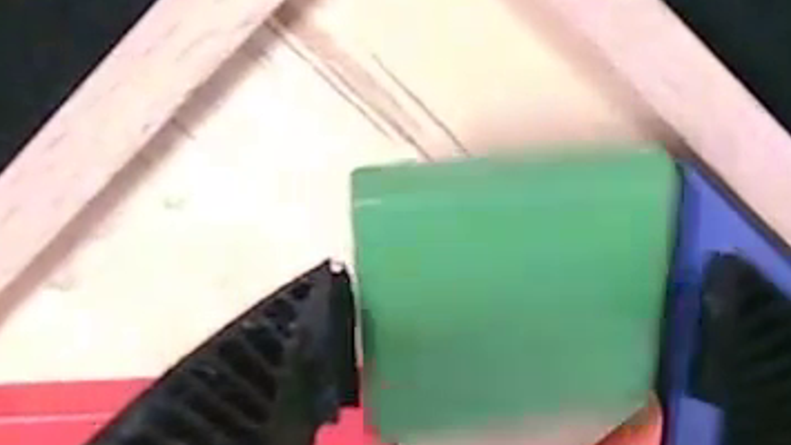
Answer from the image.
Q: How far back from the lens is the green square?
A: Estimated at 12.5 cm.
Q: What's the minimum gripper opening that fits around the green square?
A: It's about 3.9 cm across.
